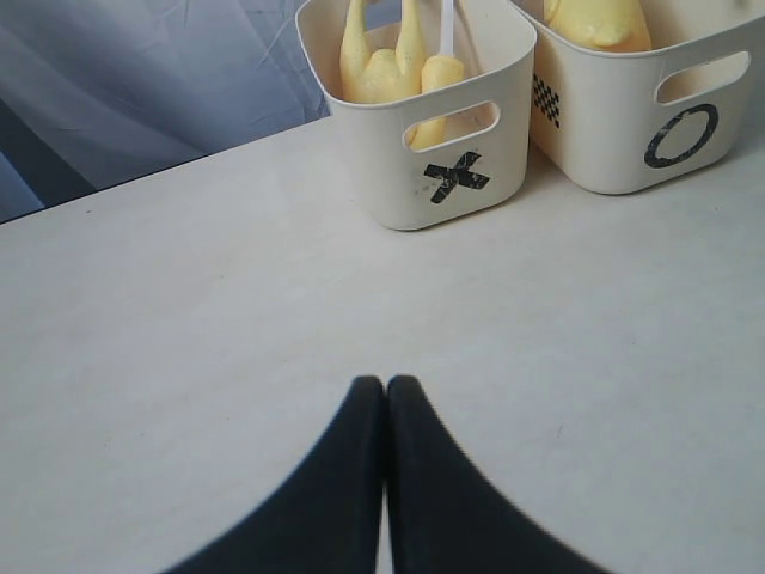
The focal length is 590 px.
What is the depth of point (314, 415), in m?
0.431
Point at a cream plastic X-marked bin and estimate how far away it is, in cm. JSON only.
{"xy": [410, 190], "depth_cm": 50.0}
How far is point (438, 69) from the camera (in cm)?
55.6
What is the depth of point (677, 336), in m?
0.422
